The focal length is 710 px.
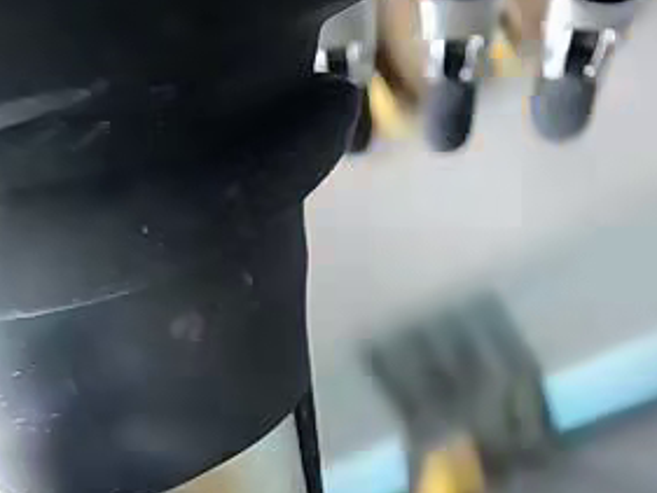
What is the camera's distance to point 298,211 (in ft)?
0.248

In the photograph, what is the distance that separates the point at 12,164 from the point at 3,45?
1.1cm

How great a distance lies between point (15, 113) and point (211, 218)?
0.72 inches

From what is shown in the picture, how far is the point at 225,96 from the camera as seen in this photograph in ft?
0.205

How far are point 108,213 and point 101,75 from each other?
0.039 feet

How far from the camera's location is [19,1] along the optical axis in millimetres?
50

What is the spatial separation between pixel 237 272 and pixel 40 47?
0.028 m

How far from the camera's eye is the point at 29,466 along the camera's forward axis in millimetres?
83

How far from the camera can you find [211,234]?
0.065 metres

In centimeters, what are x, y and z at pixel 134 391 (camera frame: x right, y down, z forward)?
(-2.0, 1.5, 7.5)

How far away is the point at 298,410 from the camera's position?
89 mm

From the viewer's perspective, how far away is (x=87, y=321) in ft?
0.230

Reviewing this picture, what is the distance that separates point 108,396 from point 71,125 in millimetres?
32

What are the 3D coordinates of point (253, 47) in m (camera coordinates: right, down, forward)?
(-0.007, -0.018, 0.062)

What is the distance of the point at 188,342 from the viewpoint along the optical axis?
0.238 feet

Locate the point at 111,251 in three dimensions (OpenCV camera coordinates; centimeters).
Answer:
(-1.9, 0.0, 6.1)

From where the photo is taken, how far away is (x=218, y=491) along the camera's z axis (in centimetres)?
8.5
